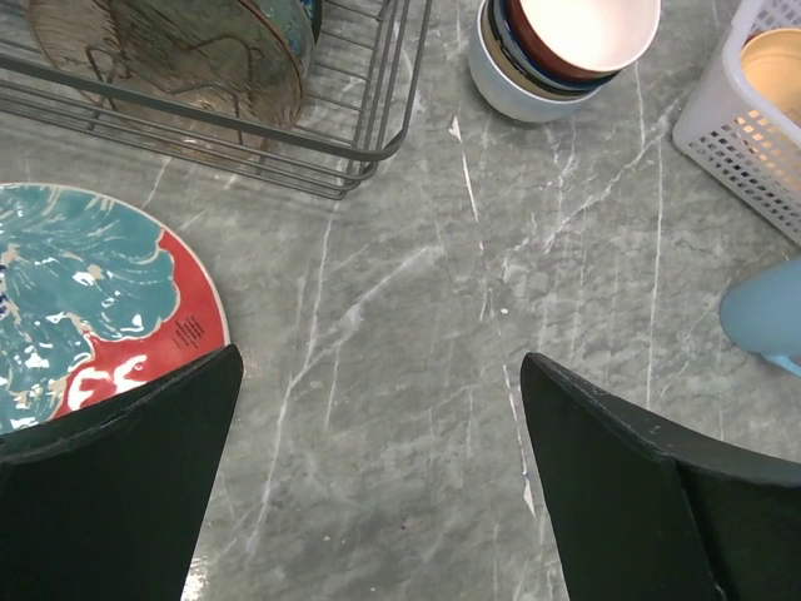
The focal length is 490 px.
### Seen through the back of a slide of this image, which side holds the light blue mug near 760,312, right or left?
left

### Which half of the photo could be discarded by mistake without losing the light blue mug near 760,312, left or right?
left

